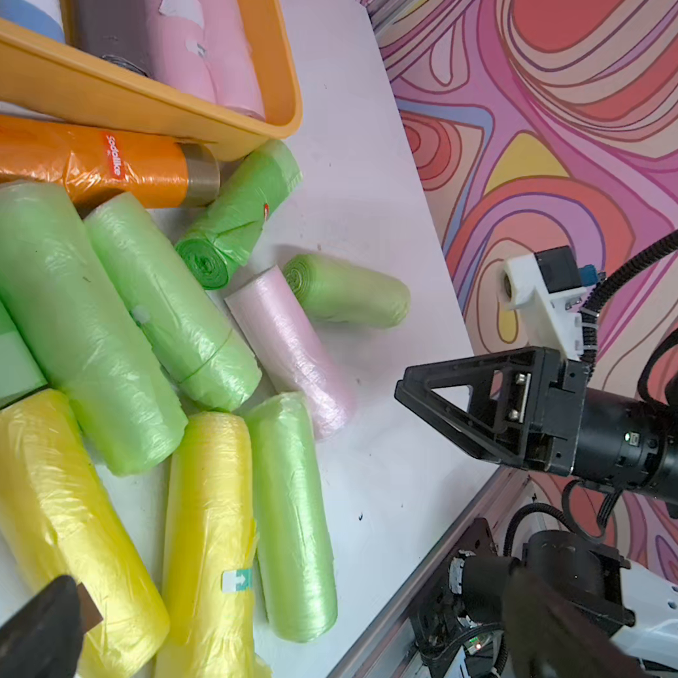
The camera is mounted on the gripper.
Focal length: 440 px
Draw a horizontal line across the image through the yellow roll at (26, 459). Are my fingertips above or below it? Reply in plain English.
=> In the image, the fingertips are below the yellow roll at (26, 459).
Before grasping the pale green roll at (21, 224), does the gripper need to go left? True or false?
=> true
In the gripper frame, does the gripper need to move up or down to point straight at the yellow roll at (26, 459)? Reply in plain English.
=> Shift down.
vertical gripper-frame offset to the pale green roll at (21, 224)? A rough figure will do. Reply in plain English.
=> Approximately 5 centimeters up.
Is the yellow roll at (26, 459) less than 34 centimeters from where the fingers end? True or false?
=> true
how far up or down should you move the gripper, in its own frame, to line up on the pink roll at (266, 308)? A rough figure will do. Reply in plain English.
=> Shift 3 centimeters down.
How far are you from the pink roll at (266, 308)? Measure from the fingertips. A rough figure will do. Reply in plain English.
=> Approximately 24 centimeters.
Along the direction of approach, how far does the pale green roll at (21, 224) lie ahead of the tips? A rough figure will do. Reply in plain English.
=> It's 15 centimeters.
